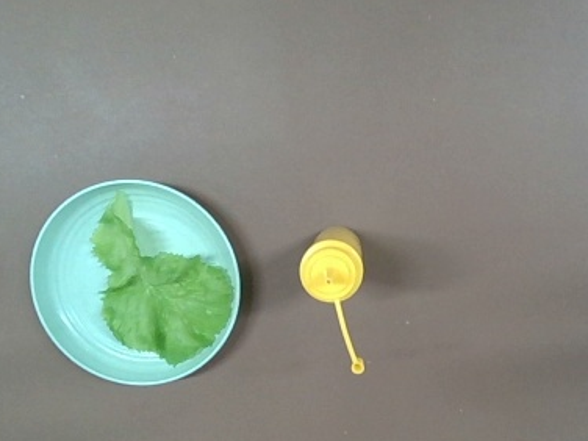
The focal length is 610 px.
<question>What's the straight distance from the point at (410, 244) over to the point at (302, 89) in centimetres? Roughly is fine. Say it as you would aloud.</question>
<answer>Eighteen centimetres</answer>
<question>Estimate how far from the lens the point at (83, 397) is. (Unit: centimetres) Roughly is fine. Say it as you would aloud.</question>
<answer>Sixty-three centimetres</answer>
<question>From where this photo was taken, how far away is the point at (249, 139) in centimetres? Roughly is fine. Say it as you would aloud.</question>
<answer>Fifty-nine centimetres</answer>
<question>What depth does the camera see the point at (302, 89) at in centimetres? Roughly is fine. Say it as you would aloud.</question>
<answer>Fifty-eight centimetres</answer>
<question>Give me the depth of the point at (110, 421). (Unit: centimetres) Roughly is fine. Say it as you would aloud.</question>
<answer>Sixty-three centimetres</answer>
<question>Is the point at (371, 164) less than 80 centimetres away from where the picture was taken?</question>
<answer>Yes</answer>
<question>From where this photo was taken, how far away is the point at (410, 244) in centimetres? Roughly is fine. Say it as you would aloud.</question>
<answer>Fifty-eight centimetres</answer>
